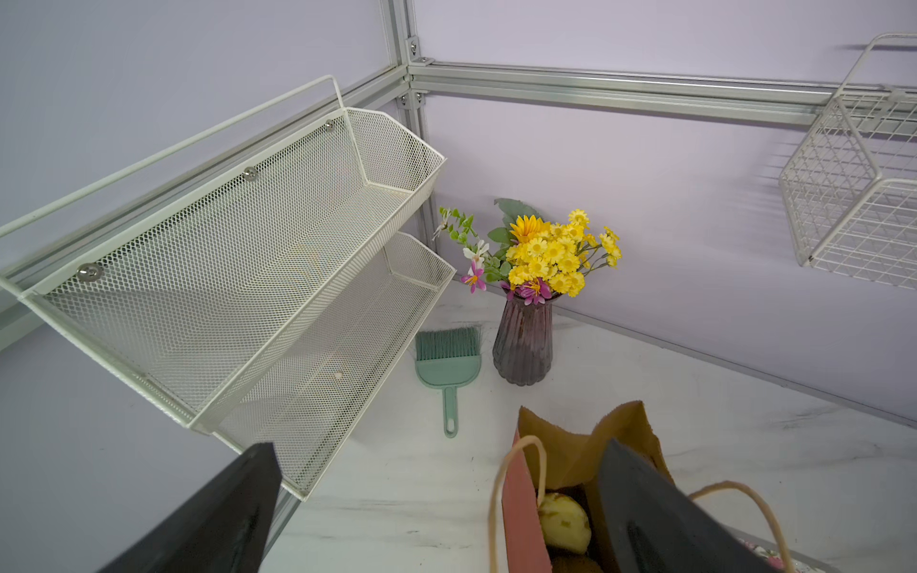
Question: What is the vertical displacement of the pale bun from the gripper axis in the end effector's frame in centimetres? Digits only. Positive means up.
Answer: -29.7

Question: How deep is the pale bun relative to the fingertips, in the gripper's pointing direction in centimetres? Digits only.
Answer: 14.5

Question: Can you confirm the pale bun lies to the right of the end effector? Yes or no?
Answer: Yes.

